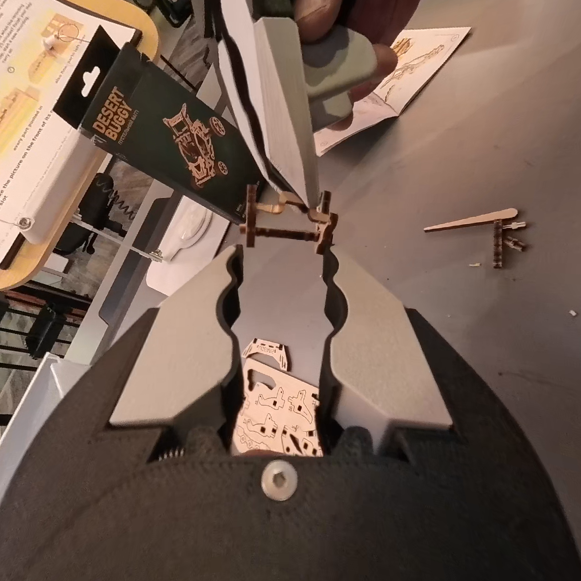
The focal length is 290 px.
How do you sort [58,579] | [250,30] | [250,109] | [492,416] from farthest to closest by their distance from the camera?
1. [250,109]
2. [250,30]
3. [492,416]
4. [58,579]

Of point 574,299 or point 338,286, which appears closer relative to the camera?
point 338,286

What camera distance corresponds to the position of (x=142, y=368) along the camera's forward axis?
0.240ft

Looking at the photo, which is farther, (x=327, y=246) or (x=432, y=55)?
(x=432, y=55)

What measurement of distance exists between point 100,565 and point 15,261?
0.342 metres

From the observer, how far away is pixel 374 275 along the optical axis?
0.756ft

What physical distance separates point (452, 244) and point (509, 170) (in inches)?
2.36

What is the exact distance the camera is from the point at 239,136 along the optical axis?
1.078 feet

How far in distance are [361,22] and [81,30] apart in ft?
1.103

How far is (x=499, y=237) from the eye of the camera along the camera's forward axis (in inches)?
7.07

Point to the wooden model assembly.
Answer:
(286,226)

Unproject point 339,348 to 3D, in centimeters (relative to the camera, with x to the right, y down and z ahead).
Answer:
(1.3, 1.5, 8.0)

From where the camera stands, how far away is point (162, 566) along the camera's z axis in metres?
0.042

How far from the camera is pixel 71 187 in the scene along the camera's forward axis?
0.922 ft

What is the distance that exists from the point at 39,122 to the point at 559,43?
0.451 metres

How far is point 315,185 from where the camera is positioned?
0.115m

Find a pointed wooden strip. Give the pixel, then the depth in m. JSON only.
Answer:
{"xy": [469, 222], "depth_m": 0.195}

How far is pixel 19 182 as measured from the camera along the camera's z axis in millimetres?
276

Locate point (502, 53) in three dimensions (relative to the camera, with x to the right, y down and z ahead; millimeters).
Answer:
(165, -186, 225)

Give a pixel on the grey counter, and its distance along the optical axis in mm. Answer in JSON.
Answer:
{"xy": [481, 162], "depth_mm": 208}
